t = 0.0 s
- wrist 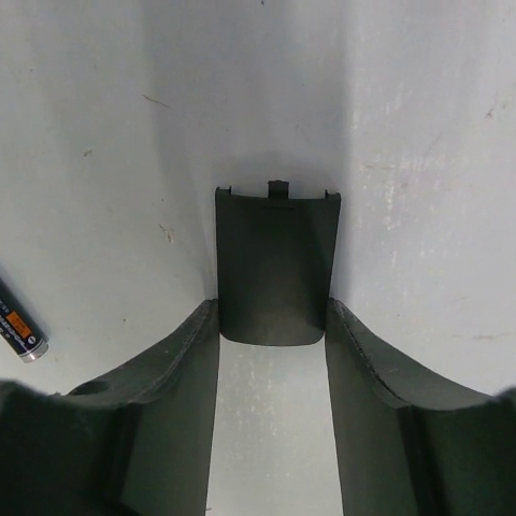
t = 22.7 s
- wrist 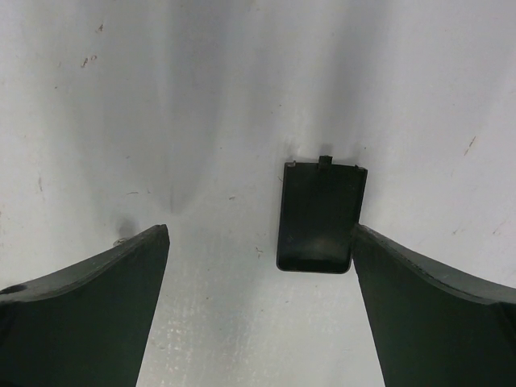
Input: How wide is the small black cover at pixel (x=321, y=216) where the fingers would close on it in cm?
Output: roughly 4 cm
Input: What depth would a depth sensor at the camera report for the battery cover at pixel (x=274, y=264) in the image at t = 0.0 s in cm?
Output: roughly 13 cm
